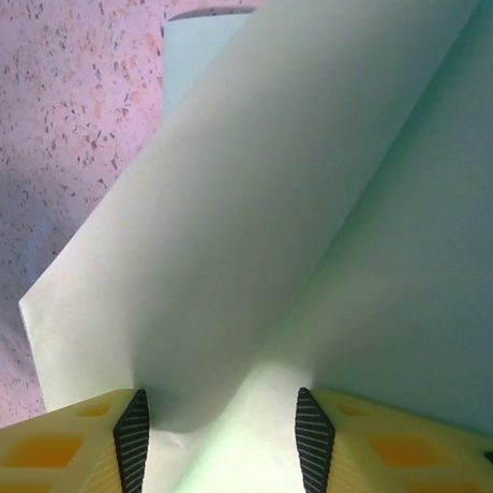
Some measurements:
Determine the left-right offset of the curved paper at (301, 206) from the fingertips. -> Right 0.6 in.
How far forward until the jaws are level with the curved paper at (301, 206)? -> 0.4 in.
